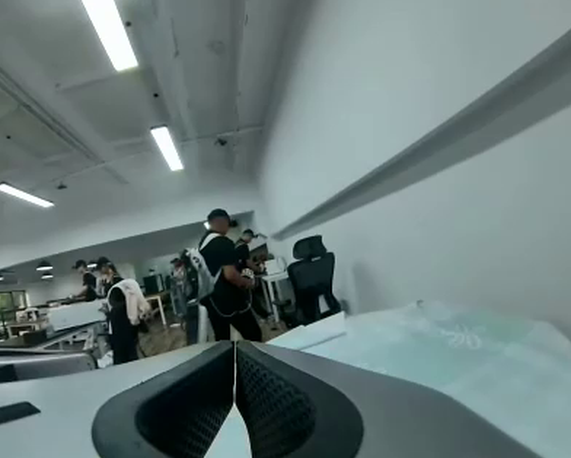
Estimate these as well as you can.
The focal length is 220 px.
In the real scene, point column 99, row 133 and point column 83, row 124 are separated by 0.31 m, point to point.
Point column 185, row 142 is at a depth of 3.07 m.
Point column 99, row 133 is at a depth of 2.43 m.
